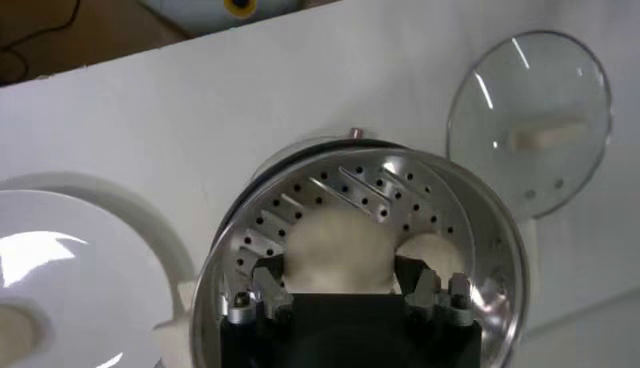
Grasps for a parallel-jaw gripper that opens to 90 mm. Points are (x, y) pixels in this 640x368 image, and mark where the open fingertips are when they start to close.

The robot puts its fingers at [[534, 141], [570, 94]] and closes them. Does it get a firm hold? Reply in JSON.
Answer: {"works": false, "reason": "slips"}

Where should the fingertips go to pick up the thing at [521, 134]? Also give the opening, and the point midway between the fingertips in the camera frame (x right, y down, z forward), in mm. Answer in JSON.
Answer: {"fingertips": [[541, 159], [551, 109]], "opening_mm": 71, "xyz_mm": [319, -72, 465]}

